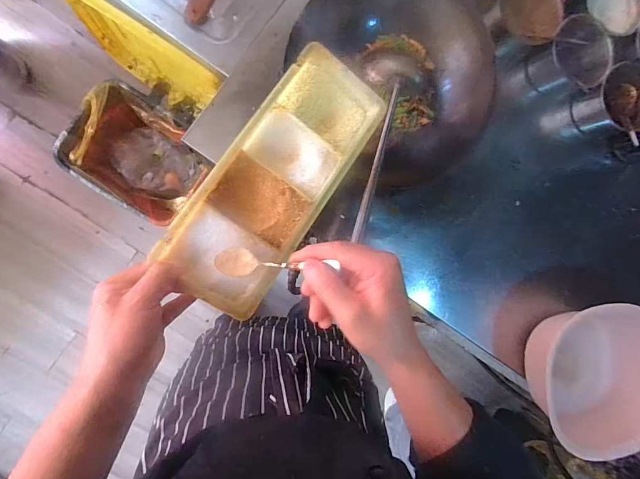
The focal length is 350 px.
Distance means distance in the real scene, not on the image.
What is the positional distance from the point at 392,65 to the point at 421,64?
7.5cm

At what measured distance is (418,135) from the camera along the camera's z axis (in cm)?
64.8

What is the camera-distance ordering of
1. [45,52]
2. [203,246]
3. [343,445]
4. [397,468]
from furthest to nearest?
1. [45,52]
2. [203,246]
3. [343,445]
4. [397,468]

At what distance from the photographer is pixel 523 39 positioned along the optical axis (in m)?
0.66

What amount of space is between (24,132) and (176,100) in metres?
0.81

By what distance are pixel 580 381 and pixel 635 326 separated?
0.550ft

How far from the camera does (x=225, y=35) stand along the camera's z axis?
0.61m

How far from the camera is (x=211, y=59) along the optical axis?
24.24 inches

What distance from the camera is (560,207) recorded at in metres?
0.72

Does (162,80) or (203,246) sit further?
(162,80)

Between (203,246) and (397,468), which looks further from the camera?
(203,246)

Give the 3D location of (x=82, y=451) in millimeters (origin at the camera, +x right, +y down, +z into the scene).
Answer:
(-195, 173, 294)

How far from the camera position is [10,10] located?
49.38 inches

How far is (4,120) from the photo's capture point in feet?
4.07

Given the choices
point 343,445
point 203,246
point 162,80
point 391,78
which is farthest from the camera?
point 162,80

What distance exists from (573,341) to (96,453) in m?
0.86

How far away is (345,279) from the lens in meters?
0.32

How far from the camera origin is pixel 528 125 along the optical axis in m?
0.72

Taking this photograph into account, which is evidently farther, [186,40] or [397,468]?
[186,40]

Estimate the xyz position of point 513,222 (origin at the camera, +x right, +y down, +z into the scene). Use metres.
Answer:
(0.385, -0.037, 0.709)

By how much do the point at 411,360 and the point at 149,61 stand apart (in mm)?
900

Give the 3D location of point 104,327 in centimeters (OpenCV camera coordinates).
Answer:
(-18.6, 7.6, 30.6)
